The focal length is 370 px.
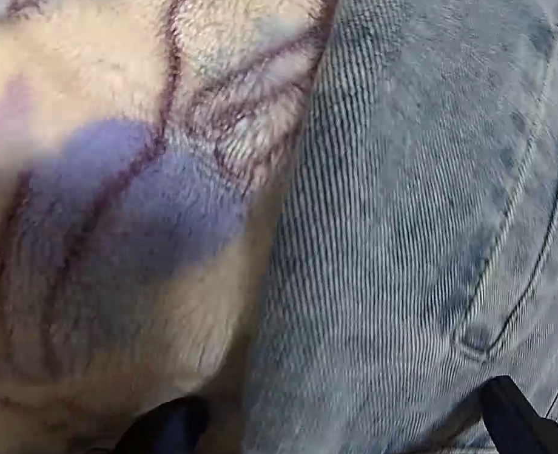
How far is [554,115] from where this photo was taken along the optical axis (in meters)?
0.100

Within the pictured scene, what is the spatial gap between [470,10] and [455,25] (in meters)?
0.011

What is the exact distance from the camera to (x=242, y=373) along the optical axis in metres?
0.082

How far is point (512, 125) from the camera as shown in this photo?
9.4 centimetres

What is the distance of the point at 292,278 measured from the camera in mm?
78

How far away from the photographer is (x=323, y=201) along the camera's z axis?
0.256 ft

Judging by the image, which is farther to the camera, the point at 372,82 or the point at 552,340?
the point at 552,340

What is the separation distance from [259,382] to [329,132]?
0.057 m

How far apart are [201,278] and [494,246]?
0.258 feet

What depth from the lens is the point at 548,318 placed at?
10.6cm

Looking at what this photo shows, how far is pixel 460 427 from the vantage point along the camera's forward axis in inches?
3.83

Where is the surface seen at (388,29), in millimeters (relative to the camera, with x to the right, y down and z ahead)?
(24, -49, 79)

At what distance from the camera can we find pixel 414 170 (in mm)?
84

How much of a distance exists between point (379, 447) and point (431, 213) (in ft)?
0.219

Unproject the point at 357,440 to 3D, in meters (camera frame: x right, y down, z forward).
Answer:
(0.019, 0.056, 0.086)

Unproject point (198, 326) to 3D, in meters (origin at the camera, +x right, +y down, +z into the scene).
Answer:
(-0.018, 0.021, 0.077)

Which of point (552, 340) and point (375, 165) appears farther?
point (552, 340)

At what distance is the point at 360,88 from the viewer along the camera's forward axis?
0.256 feet

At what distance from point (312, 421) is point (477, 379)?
56 millimetres

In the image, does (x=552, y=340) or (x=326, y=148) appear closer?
(x=326, y=148)

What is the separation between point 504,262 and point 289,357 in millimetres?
69
